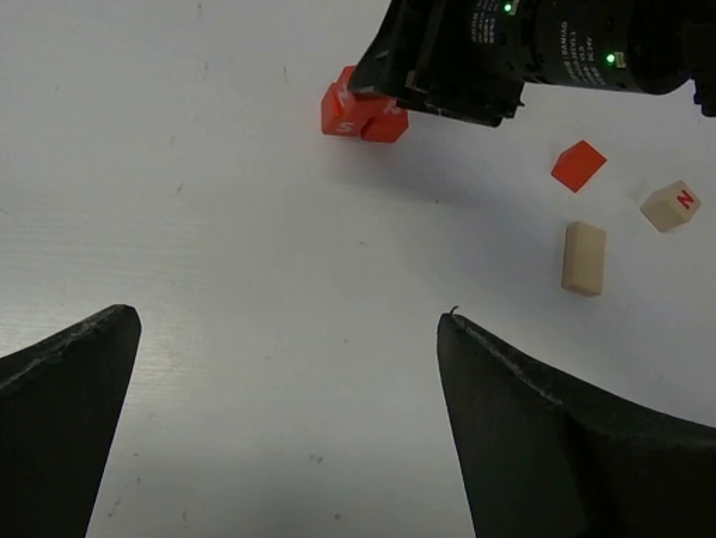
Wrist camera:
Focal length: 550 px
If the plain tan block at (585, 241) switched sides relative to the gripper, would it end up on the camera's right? no
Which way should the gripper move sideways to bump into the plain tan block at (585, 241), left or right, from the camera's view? right
